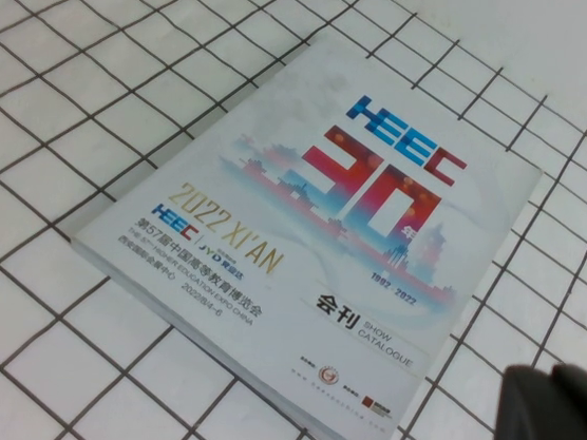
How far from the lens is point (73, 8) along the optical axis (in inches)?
19.45

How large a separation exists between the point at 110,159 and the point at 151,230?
6.8 cm

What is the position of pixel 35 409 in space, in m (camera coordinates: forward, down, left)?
(0.326, 0.097, 0.132)

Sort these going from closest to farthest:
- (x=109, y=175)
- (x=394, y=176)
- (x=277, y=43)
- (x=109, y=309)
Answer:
(x=109, y=309) → (x=109, y=175) → (x=394, y=176) → (x=277, y=43)

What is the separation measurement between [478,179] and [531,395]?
414mm

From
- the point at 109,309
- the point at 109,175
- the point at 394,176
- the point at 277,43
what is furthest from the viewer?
the point at 277,43

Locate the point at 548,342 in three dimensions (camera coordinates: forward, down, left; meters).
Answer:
(0.439, 0.084, -0.174)

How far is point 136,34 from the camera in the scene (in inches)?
19.63

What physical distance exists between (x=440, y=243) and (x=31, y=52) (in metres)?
0.318

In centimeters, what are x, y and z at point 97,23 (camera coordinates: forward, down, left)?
(49.3, -14.8, 14.8)

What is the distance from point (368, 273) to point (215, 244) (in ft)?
0.336

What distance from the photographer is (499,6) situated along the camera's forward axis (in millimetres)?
572

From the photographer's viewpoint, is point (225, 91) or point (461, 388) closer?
point (461, 388)

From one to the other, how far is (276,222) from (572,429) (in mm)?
338

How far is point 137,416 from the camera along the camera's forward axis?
0.338m

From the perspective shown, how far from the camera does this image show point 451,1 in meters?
0.594

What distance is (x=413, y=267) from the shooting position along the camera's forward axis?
431 millimetres

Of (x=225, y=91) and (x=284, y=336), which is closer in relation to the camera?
(x=284, y=336)

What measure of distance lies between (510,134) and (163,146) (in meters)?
0.297

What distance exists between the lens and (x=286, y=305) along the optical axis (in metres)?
0.390

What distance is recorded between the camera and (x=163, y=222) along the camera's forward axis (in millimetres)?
395

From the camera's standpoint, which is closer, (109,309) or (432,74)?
(109,309)

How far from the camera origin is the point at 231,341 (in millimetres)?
367
